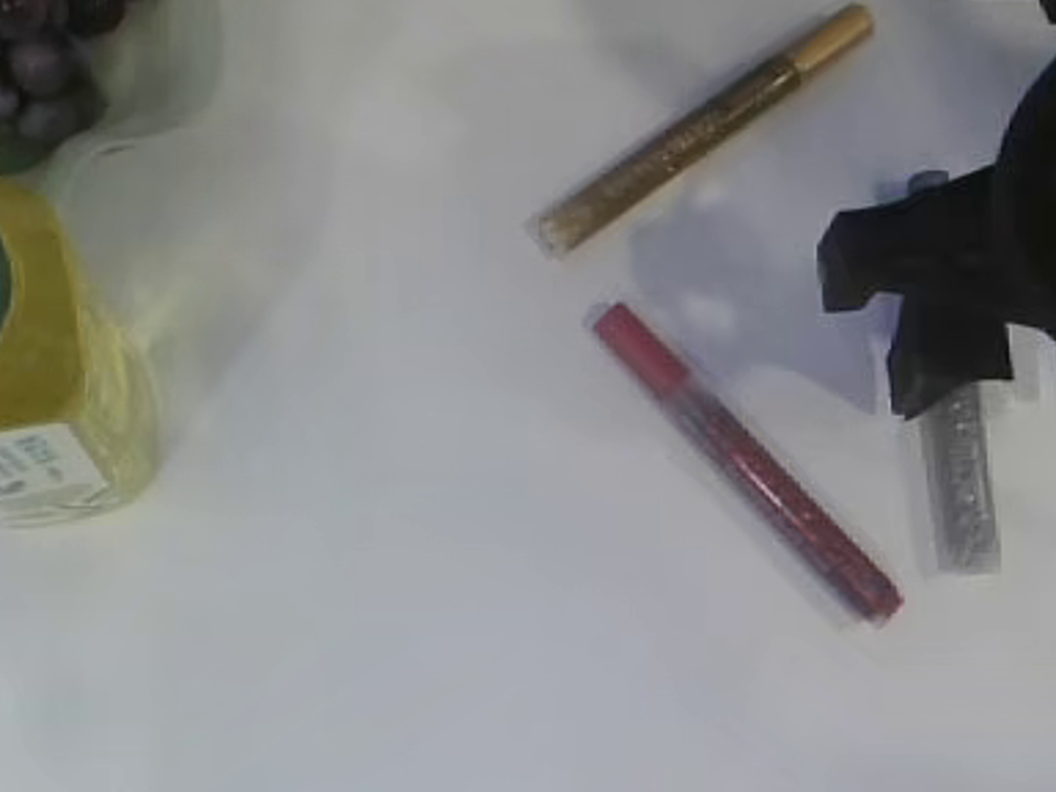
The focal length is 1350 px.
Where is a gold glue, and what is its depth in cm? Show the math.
Location: (702, 125)
Opposite edges: (542, 243), (871, 12)
Apparent size = √((871 - 542)² + (243 - 12)²) = 402 px
Physical size ≈ 13.2 cm
Distance = focal length × physical size / apparent size = 1350 × 13.2 / 402 = 44.3 cm
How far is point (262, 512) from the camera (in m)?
0.434
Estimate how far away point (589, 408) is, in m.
0.439
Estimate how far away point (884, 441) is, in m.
0.438
